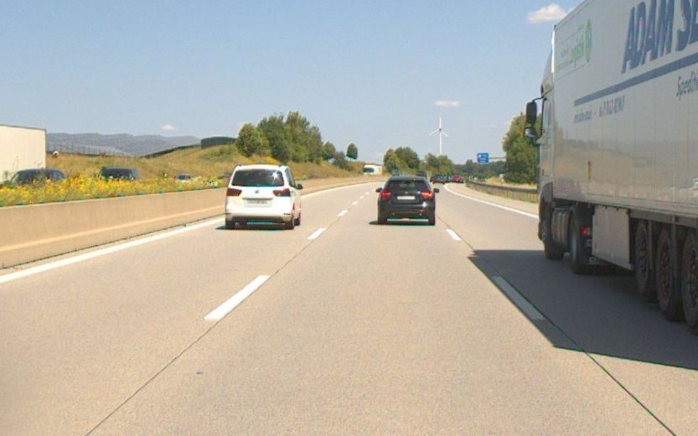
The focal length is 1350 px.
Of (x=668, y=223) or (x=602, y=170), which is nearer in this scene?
(x=668, y=223)

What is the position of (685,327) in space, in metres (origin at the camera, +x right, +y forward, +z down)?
(3.40, 13.52, 1.06)

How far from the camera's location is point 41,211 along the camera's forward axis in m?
24.4

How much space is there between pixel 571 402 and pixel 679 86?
5.35 metres

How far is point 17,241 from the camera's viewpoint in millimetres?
22536

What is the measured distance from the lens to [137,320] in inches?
555

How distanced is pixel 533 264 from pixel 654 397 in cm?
1353

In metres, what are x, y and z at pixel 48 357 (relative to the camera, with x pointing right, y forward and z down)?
(-2.45, 11.24, 1.09)

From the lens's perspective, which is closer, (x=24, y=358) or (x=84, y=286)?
(x=24, y=358)

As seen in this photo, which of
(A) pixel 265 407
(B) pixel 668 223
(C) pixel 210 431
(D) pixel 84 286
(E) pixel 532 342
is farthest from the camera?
(D) pixel 84 286

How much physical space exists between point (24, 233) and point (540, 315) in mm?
11354

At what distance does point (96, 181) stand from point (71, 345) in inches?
807

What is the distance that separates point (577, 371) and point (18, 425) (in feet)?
14.3

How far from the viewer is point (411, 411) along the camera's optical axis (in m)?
8.76

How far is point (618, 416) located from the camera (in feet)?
28.2

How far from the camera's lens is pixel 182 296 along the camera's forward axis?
16.9m

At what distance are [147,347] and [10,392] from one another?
243cm

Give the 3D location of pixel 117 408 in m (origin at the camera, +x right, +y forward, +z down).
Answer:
(-1.49, 8.88, 1.18)

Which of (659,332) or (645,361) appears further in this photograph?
(659,332)

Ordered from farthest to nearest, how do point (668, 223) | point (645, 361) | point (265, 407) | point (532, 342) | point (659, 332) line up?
point (668, 223)
point (659, 332)
point (532, 342)
point (645, 361)
point (265, 407)

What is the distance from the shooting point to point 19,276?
65.3ft

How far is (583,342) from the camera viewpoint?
12.3 meters

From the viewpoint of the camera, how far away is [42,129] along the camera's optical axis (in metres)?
76.6
